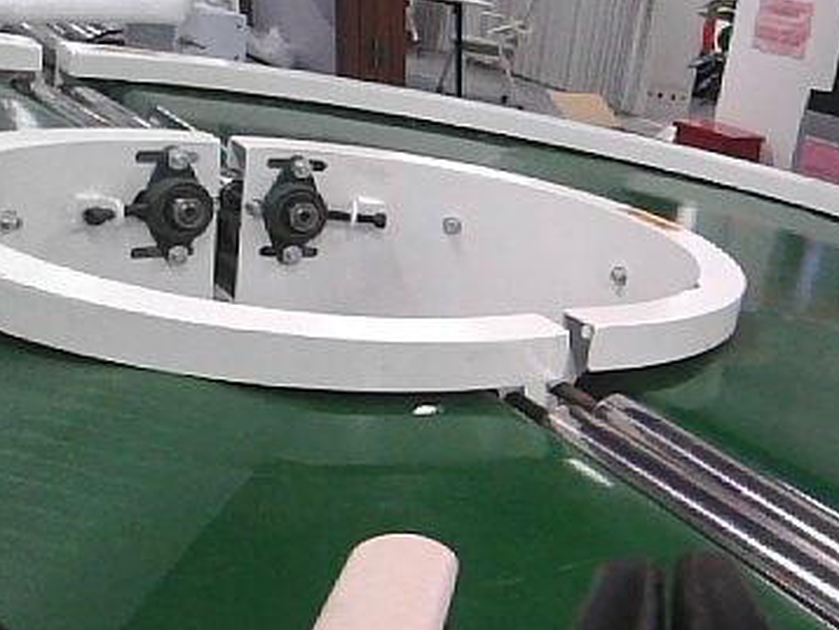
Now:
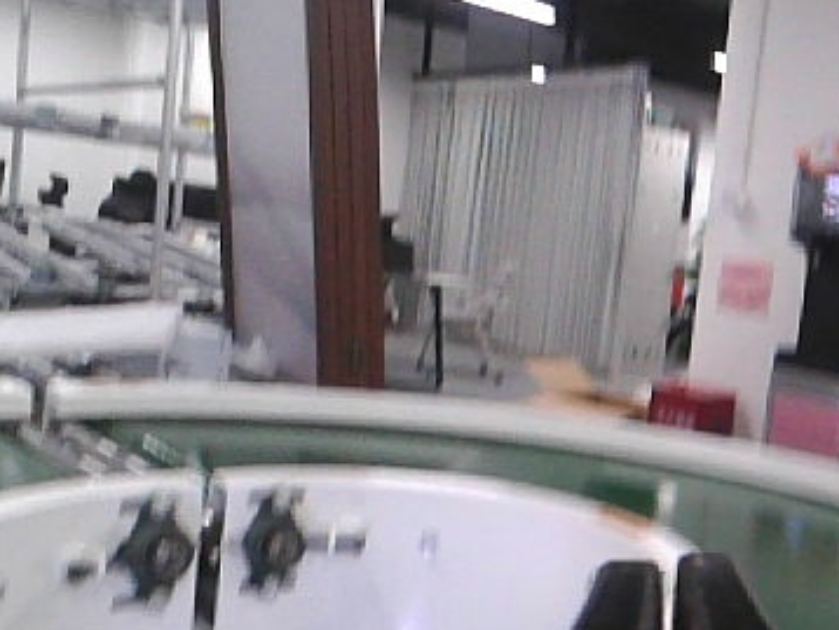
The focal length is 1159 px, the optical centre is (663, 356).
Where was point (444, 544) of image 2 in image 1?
[467, 227]
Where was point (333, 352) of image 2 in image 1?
[353, 46]
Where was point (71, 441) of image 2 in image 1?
[84, 100]
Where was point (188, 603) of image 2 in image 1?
[208, 260]
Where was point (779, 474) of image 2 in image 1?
[806, 196]
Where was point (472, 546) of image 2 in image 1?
[492, 231]
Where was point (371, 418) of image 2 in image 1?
[392, 109]
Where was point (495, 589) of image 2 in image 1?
[514, 274]
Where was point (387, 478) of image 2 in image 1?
[408, 156]
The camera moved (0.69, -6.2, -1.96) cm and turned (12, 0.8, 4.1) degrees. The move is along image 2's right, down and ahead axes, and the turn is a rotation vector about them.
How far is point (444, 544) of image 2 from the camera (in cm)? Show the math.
In image 1: (467, 227)
Lens distortion: small
With the camera's turn undone = (467, 227) rotated by (-12, -0.8, -4.1) degrees = (450, 485)
Shift in y = 485 - 544 = -59 px
Pixels from centre = 485 - 356 = 129 px
Depth = (focal length * move down - pixels from centre * move ahead) / shift = (1159 * (-6.2) - 129 * (-1.96)) / (-59) = (-7185.8 - (-252.84)) / (-59) = -6932.96 / (-59) = 117.5 cm
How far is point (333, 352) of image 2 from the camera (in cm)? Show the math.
In image 1: (353, 46)
Lens distortion: small
With the camera's turn undone = (353, 46) rotated by (-12, -0.8, -4.1) degrees = (333, 318)
Shift in y = 318 - 352 = -34 px
Pixels from centre = 318 - 356 = -38 px
Depth = (focal length * move down - pixels from centre * move ahead) / shift = (1159 * (-6.2) - (-38) * (-1.96)) / (-34) = (-7185.8 - 74.48) / (-34) = -7260.28 / (-34) = 213.5 cm
